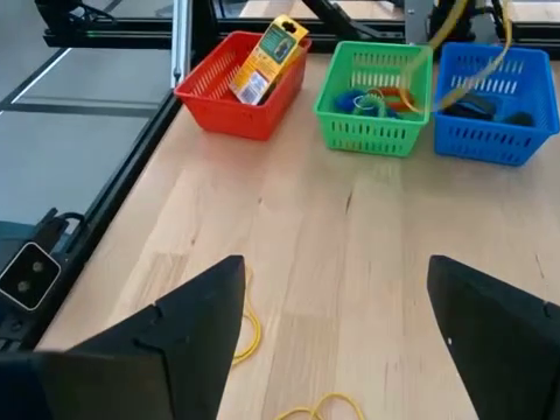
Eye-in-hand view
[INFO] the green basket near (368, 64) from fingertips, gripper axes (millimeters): right by 67; up by 57; forward by 414
